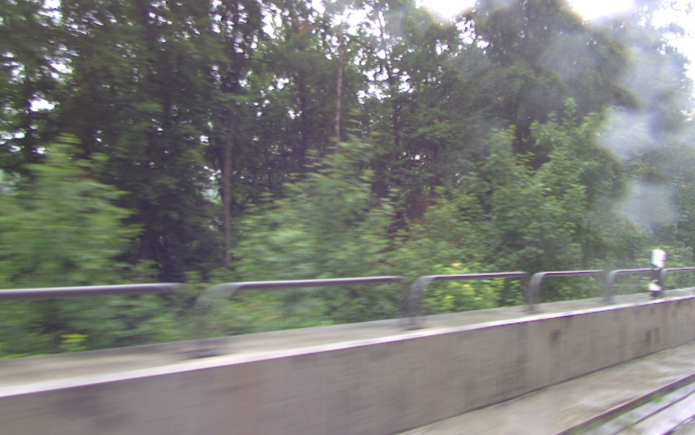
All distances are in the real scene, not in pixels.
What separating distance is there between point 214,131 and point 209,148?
3303mm

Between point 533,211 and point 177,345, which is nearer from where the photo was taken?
point 177,345

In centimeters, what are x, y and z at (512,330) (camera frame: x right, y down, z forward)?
(150, 100, 551)

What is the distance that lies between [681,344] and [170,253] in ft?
56.4

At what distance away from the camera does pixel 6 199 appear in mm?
8230

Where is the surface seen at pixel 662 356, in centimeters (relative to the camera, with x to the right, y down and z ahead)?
(405, 175, 798)

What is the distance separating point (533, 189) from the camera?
15.5 m

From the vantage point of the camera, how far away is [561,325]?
622 centimetres

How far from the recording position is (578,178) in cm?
1679

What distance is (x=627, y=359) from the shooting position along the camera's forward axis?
7.56m

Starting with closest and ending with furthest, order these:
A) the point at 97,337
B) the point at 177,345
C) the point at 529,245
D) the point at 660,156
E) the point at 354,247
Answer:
the point at 97,337 < the point at 177,345 < the point at 354,247 < the point at 529,245 < the point at 660,156

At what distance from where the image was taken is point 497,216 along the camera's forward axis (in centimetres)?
1592

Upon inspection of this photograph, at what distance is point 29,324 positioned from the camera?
9.09 metres

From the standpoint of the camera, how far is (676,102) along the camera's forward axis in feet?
127

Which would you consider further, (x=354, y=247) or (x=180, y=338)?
(x=354, y=247)

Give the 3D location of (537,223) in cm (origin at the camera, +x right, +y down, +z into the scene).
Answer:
(468, 18, 1519)

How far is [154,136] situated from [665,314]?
15044 millimetres

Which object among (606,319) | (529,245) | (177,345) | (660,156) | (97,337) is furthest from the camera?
(660,156)

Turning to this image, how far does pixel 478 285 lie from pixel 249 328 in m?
7.05

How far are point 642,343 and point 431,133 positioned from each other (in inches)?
769

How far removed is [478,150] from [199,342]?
20.5 meters

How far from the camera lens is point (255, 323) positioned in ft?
27.3
